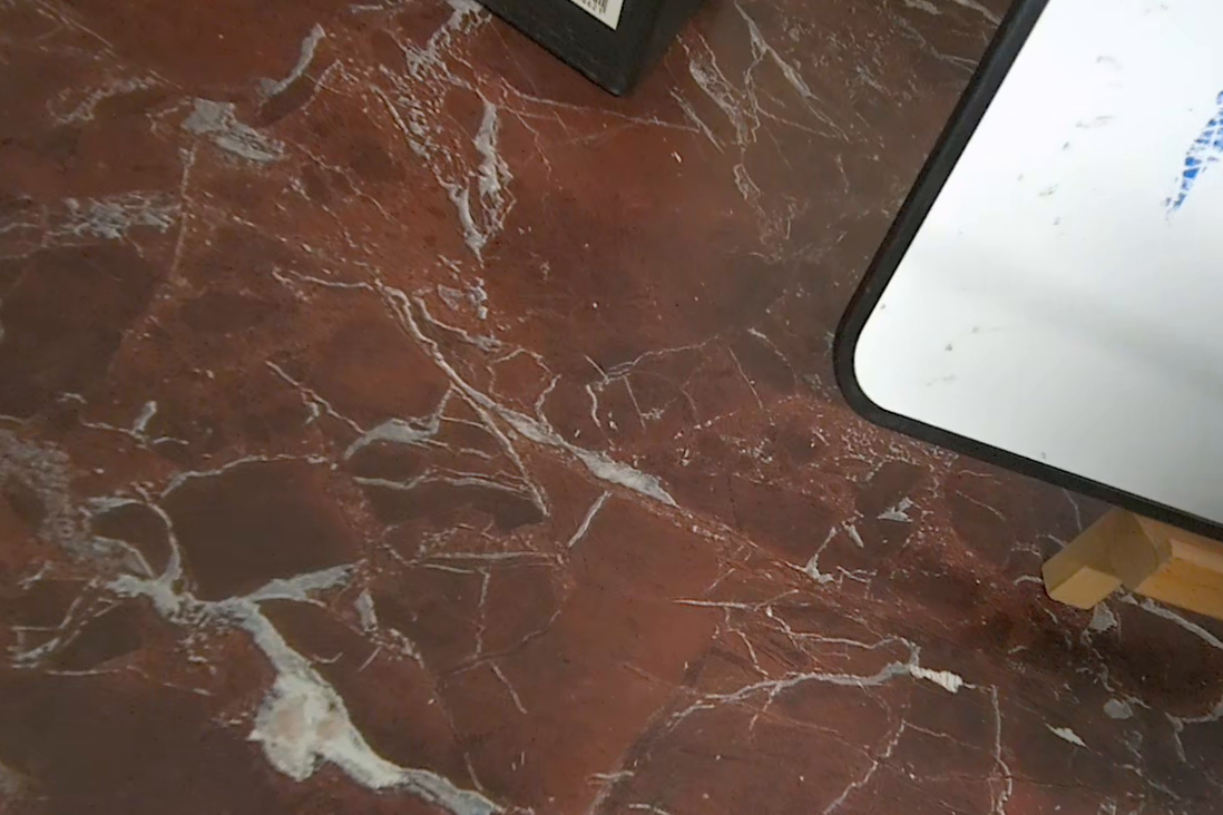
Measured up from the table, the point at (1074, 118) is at 13 cm.
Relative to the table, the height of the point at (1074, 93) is 13 cm.
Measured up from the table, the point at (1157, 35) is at 15 cm.
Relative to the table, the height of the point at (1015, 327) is 9 cm.
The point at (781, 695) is 0 cm above the table.
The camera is 22 cm above the table.
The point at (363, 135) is 0 cm above the table.
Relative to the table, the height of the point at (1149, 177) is 12 cm.
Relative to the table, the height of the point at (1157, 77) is 14 cm.
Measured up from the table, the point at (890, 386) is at 6 cm.
